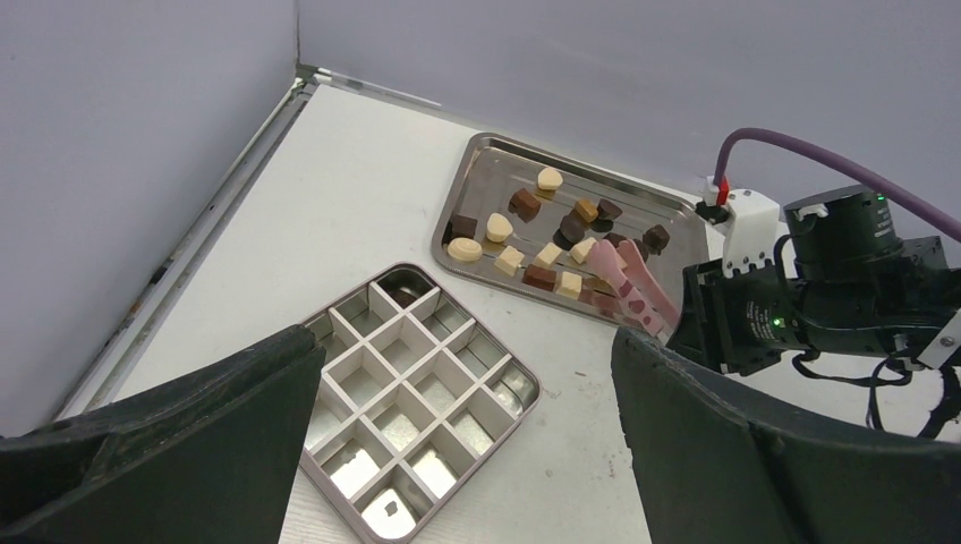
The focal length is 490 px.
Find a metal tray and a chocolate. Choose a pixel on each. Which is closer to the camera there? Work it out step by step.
Metal tray: at (422, 346), depth ≈ 44.0 cm
Chocolate: at (538, 278), depth ≈ 55.0 cm
Depths: 44.0 < 55.0
Closer to the camera: metal tray
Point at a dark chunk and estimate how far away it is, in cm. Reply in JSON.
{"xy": [609, 212], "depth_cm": 64.5}
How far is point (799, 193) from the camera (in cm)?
75.3
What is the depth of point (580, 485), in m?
0.433
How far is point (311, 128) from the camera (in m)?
0.630
